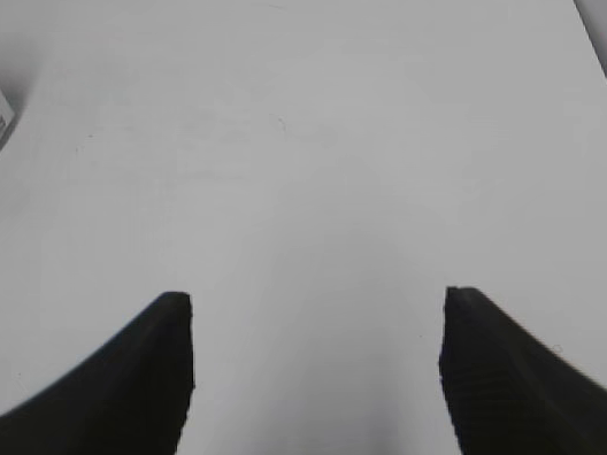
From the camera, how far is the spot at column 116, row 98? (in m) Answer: 0.484 m or so.
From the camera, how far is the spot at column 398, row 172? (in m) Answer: 0.457 m or so.
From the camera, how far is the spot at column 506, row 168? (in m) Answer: 0.468 m or so.
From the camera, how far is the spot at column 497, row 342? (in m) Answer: 0.093 m or so.
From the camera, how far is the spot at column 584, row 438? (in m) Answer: 0.068 m or so.
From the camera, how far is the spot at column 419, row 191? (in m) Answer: 0.448 m or so.
